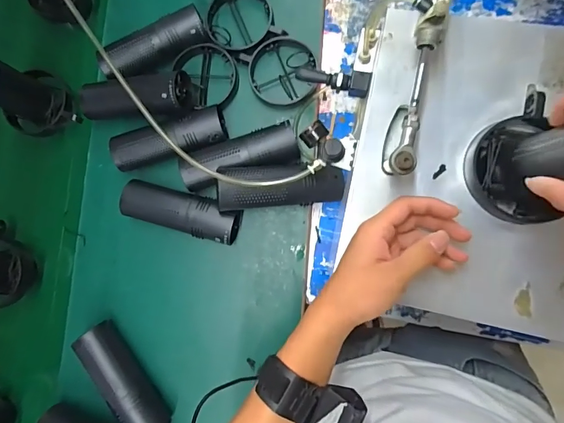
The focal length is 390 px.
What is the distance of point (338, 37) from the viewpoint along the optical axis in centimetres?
56.9

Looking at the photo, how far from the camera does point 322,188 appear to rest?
0.503m

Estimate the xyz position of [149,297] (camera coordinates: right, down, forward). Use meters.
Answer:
(-0.203, 0.128, 0.586)

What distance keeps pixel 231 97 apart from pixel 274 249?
0.751 feet

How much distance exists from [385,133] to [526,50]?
159 mm

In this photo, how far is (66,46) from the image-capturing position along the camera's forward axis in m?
0.585

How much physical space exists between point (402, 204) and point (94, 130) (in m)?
0.466

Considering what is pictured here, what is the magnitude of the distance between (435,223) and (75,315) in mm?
514

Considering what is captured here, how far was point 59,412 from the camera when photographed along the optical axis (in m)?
0.527

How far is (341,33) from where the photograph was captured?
569 mm

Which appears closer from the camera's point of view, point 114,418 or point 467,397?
point 467,397

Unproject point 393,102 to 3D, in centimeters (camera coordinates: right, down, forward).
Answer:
(11.6, -11.5, 40.5)

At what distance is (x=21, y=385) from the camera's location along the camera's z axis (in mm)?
624

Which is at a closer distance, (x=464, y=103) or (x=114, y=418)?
(x=464, y=103)

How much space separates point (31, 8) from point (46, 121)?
0.629ft

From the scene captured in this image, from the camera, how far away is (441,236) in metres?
0.342

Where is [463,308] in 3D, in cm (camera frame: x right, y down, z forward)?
(17.7, 9.3, 40.5)

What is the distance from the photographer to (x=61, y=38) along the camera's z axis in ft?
1.908

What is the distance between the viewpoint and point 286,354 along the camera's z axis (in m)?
0.349

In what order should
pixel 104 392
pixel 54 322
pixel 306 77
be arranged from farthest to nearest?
pixel 54 322
pixel 104 392
pixel 306 77

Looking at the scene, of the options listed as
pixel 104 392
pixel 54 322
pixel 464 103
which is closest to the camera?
pixel 464 103

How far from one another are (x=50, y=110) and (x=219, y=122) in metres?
0.263

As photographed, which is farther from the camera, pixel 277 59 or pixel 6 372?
pixel 6 372
